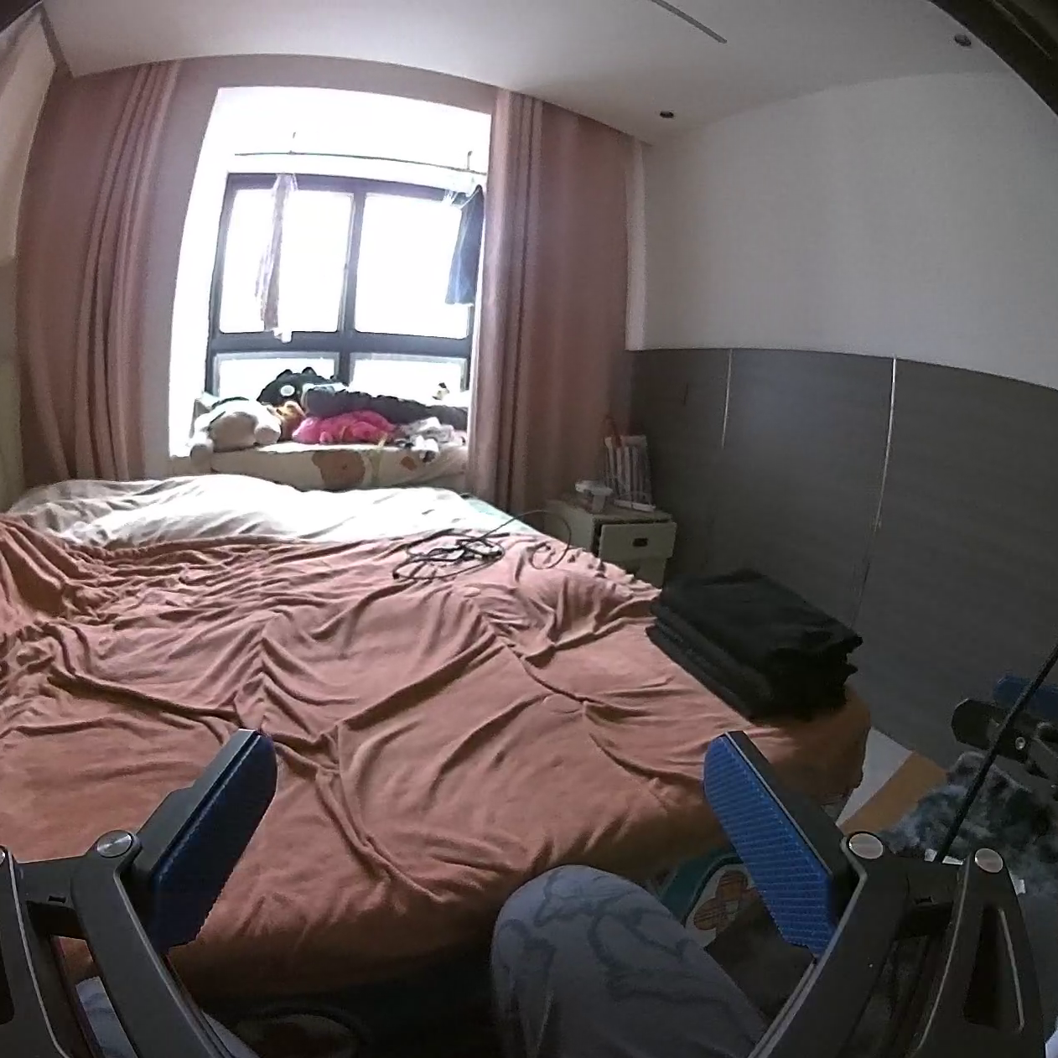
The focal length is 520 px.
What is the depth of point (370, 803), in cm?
45.6
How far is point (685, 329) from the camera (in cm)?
185.6
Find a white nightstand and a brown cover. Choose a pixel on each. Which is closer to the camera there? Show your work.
White nightstand: at (637, 542), depth ≈ 194.4 cm
Brown cover: at (474, 732), depth ≈ 57.9 cm
Compare the depths: 57.9 < 194.4
Closer: brown cover
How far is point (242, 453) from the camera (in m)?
1.733
